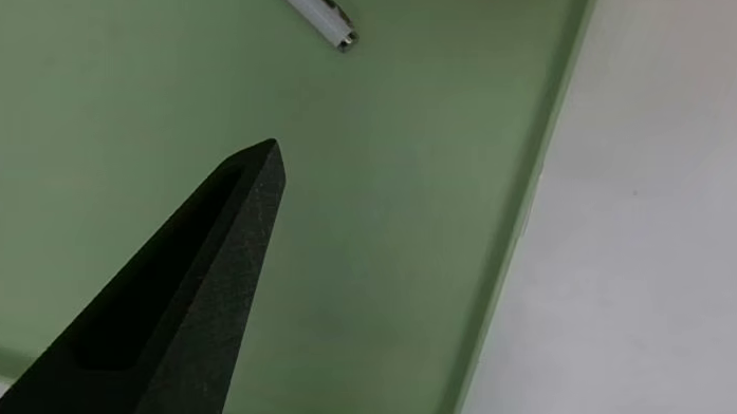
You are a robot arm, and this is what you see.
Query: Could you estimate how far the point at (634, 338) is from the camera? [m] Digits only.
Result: 0.269
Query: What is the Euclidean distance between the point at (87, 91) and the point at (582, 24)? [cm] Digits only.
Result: 19.1
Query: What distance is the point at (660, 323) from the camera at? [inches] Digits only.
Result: 10.5
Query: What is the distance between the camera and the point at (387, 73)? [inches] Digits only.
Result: 10.4
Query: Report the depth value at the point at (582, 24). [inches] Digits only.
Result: 9.9
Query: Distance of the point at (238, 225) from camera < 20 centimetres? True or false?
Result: true
